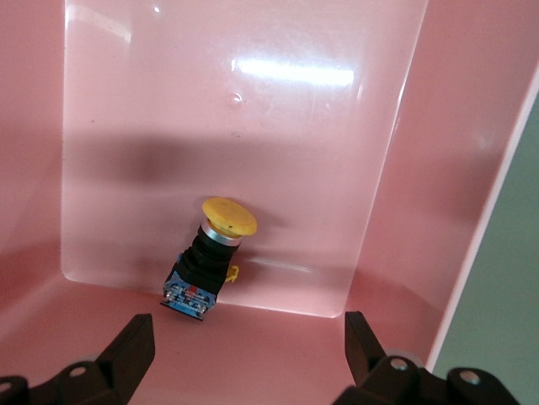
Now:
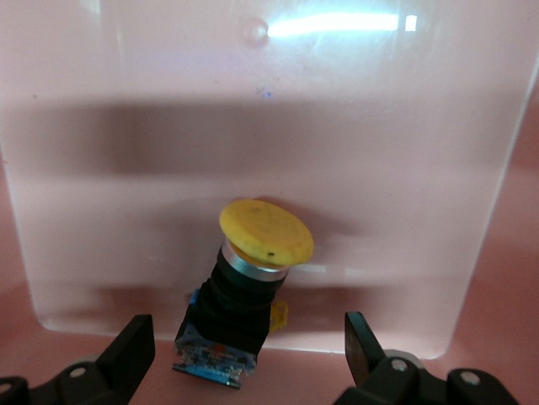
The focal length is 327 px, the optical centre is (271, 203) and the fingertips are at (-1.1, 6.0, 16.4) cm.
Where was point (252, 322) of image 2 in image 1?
[215, 272]
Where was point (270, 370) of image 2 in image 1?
[224, 316]
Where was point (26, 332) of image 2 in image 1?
[52, 281]
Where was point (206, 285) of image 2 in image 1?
[188, 250]
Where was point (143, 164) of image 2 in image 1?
[157, 173]
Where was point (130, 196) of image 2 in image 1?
[145, 192]
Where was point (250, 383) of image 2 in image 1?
[210, 319]
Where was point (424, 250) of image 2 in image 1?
[328, 240]
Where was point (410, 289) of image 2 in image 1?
[318, 267]
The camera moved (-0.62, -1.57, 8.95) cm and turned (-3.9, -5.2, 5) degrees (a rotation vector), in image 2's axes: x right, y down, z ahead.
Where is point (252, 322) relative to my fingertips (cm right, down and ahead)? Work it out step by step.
Match in image 1: (215, 272)
Lens distortion: small
Without the rotation = (215, 272) rotated by (3.9, 5.2, -5) degrees = (251, 252)
Shift in y = 252 - 322 = -70 px
Pixels from centre = 252 - 203 = 49 px
Depth = (focal length * move down - pixels from centre * move ahead) / shift = (327 * (-1.57) - 49 * 8.95) / (-70) = (-513.39 - 438.55) / (-70) = -951.94 / (-70) = 13.6 cm
Right of the camera = (x - centre x) * depth / focal length = (252 - 271) * 13.6 / 327 = -0.8 cm
Down from the camera = (y - centre y) * depth / focal length = (322 - 203) * 13.6 / 327 = 4.9 cm
Offset = (right, down, depth) - fingertips = (-0.8, 4.9, 13.6) - (-1.1, 6.0, 16.4) = (0.3, -1.1, -2.8) cm
Between the fingers? maybe
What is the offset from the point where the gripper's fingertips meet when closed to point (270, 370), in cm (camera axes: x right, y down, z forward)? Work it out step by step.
Match in image 1: (224, 316)
Lens distortion: small
Without the rotation = (224, 316) rotated by (3.9, 5.2, -5) degrees = (263, 293)
Shift in y = 293 - 370 = -77 px
Pixels from centre = 293 - 203 = 90 px
Depth = (focal length * move down - pixels from centre * move ahead) / shift = (327 * (-1.57) - 90 * 8.95) / (-77) = (-513.39 - 805.5) / (-77) = -1318.89 / (-77) = 17.1 cm
Right of the camera = (x - centre x) * depth / focal length = (270 - 271) * 17.1 / 327 = -0.1 cm
Down from the camera = (y - centre y) * depth / focal length = (370 - 203) * 17.1 / 327 = 8.7 cm
Offset = (right, down, depth) - fingertips = (-0.1, 8.7, 17.1) - (-1.1, 6.0, 16.4) = (1.0, 2.7, 0.7) cm
Between the fingers? no
